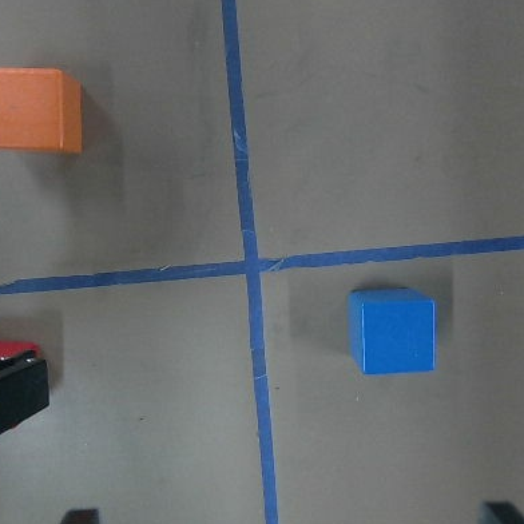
Prompt: Someone wants to drag the blue block at x=392, y=321 to the orange block at x=32, y=104. Do they drag it right or left in the picture?
Options: right | left
Response: left

Prompt: So if the arm pushes the gripper 600 millimeters forward, do the fingertips end up past the orange block at x=32, y=104 or not?
Options: Yes | No
Response: Yes

Prompt: Tell me whether the blue block at x=392, y=321 needs to go down or up in the image to reach the orange block at x=32, y=104.
Options: up | down
Response: up

